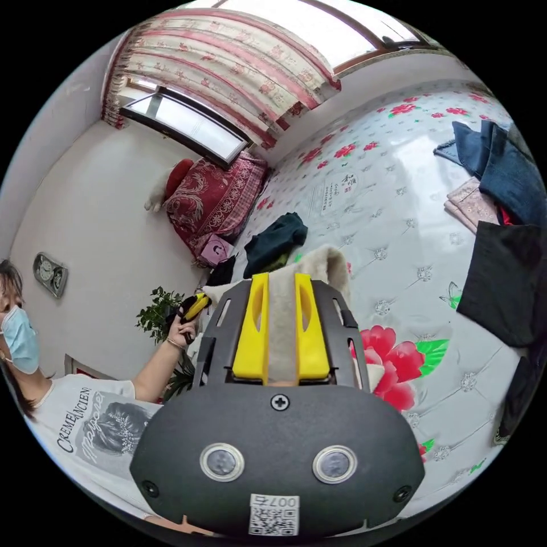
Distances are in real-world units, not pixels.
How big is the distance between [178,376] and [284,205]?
1.64m

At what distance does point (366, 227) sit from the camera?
0.39 metres

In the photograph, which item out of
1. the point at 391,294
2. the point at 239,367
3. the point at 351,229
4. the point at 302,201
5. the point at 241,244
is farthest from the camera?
the point at 241,244

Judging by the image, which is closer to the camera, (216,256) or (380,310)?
(380,310)

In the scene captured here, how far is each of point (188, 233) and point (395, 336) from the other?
4.949ft

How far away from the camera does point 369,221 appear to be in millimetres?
383

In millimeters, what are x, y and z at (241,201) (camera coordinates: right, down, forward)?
(-283, -653, 1220)

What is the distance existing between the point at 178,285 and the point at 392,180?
1636 mm

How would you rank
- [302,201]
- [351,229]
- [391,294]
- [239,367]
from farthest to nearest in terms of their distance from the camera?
1. [302,201]
2. [351,229]
3. [391,294]
4. [239,367]

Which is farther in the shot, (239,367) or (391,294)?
(391,294)

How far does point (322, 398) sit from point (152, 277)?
158.8 cm

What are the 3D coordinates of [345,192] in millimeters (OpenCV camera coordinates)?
(258, -322, 509)

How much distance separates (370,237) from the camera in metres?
0.36

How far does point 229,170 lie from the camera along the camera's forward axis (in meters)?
1.19

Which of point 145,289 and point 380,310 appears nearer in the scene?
point 380,310

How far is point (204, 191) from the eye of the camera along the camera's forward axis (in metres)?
1.05

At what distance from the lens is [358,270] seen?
0.36 metres

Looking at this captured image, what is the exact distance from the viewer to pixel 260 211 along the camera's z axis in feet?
3.71

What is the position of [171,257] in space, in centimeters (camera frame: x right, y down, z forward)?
(-97.2, -20.8, 129.4)

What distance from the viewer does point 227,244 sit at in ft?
3.86

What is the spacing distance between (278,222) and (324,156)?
56.4 cm

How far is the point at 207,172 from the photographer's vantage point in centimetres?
107.6

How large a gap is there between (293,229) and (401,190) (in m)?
0.39
